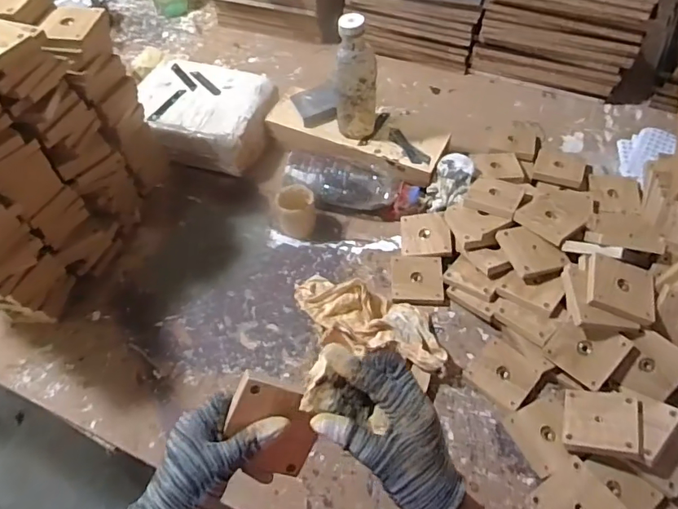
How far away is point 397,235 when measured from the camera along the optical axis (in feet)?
2.88

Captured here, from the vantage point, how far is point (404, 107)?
107.5cm

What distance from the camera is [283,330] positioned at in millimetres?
770

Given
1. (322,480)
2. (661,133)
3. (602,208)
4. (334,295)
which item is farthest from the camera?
(661,133)

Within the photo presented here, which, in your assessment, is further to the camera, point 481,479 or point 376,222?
point 376,222

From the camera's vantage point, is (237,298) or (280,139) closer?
(237,298)

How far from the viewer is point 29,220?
26.98 inches

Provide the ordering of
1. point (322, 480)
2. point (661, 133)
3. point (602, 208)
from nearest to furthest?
1. point (322, 480)
2. point (602, 208)
3. point (661, 133)

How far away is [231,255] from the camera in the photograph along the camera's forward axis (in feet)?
2.80

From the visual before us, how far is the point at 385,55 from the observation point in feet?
3.70

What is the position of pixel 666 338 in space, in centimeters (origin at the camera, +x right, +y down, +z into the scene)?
(43.8, 11.2, 68.1)

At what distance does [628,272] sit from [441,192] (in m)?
0.31

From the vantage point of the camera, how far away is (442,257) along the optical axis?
823 mm

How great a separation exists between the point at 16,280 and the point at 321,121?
0.56m

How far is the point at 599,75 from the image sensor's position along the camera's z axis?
0.99 m

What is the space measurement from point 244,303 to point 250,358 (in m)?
0.10

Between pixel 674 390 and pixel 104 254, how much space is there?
88.4 cm

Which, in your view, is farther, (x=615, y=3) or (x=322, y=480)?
(x=615, y=3)

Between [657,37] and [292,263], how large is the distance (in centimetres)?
94.7

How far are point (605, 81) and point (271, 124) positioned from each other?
658mm

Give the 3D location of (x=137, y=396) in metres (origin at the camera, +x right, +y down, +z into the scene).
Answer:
(-0.290, 0.203, 0.699)

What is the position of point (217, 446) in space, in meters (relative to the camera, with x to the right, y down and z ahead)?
(-0.099, 0.156, 0.397)

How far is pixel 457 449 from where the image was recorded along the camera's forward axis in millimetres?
664
